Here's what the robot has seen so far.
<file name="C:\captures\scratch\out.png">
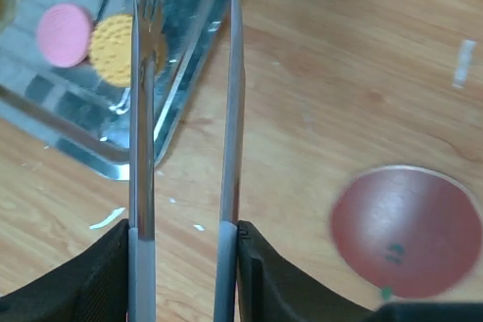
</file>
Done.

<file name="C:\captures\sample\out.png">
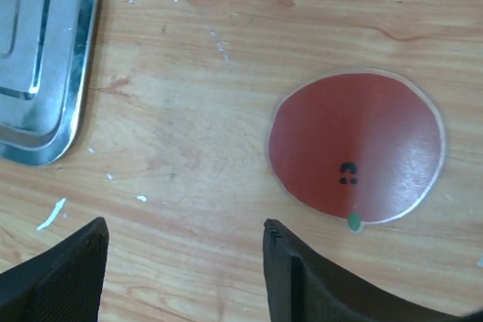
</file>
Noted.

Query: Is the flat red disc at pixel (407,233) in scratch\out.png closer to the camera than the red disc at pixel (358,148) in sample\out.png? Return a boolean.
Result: False
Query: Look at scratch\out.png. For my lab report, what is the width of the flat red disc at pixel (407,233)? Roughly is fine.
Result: 9cm.
